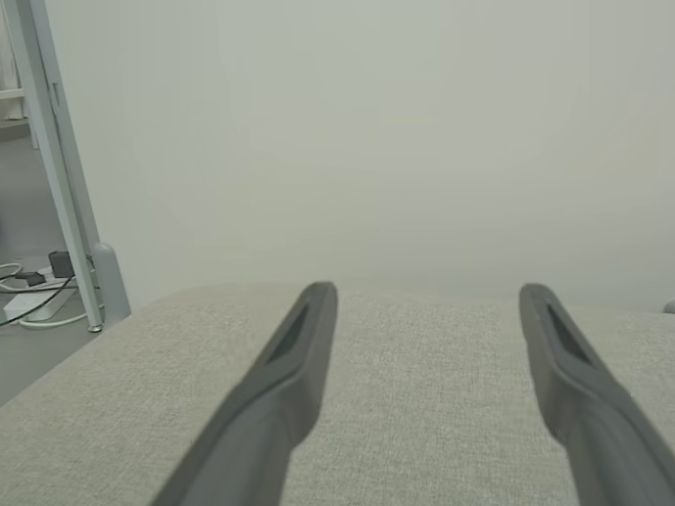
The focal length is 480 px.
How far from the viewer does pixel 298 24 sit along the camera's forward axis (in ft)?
2.207

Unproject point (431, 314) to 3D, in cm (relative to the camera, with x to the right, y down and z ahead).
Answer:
(8.1, 5.3, 40.8)

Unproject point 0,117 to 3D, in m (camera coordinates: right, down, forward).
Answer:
(-1.821, -0.743, 3.039)

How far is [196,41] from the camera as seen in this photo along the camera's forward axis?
0.732 metres

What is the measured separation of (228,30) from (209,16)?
32 millimetres

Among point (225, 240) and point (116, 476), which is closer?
point (116, 476)

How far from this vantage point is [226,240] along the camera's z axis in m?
0.857

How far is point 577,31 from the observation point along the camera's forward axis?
0.553 metres

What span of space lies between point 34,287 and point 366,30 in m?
1.107

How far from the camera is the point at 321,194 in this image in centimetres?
76.2

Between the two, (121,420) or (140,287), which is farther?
(140,287)

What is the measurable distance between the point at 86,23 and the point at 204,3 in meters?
0.194

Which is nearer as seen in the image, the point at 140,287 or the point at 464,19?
the point at 464,19

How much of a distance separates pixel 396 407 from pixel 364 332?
98 mm

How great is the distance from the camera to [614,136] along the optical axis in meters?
0.581

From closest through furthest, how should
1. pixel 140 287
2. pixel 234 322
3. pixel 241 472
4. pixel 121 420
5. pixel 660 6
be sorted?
pixel 241 472, pixel 121 420, pixel 234 322, pixel 660 6, pixel 140 287

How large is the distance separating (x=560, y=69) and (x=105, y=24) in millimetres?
645

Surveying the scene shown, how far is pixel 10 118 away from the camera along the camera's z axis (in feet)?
10.125

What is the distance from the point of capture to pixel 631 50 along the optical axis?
538 millimetres

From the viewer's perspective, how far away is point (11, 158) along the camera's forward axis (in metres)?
2.641

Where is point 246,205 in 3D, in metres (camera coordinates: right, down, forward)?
(-0.139, -0.077, 0.816)

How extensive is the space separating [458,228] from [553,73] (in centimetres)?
25.0

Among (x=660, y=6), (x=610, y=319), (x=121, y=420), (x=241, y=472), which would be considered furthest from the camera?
(x=660, y=6)
